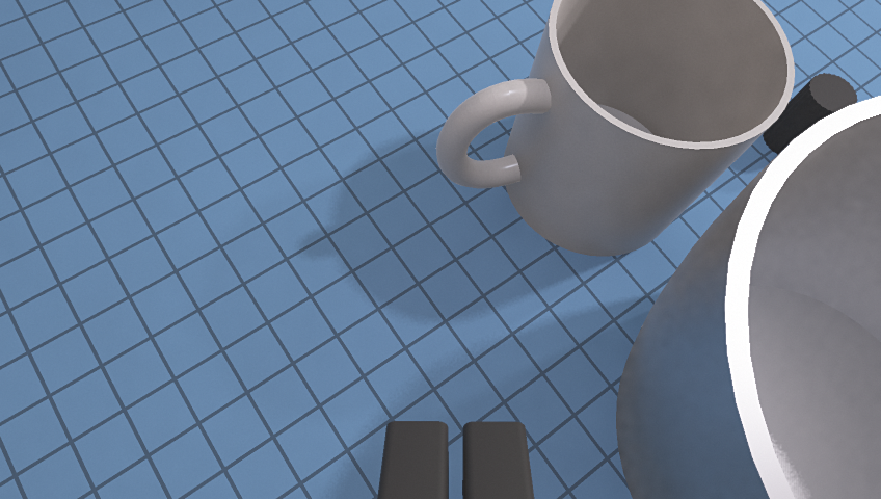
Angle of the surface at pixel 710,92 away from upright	0 degrees
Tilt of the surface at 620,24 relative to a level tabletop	90 degrees
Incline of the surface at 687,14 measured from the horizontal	90 degrees
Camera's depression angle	66 degrees
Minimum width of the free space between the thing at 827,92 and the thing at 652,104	4.4 centimetres
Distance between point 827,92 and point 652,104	6.3 centimetres
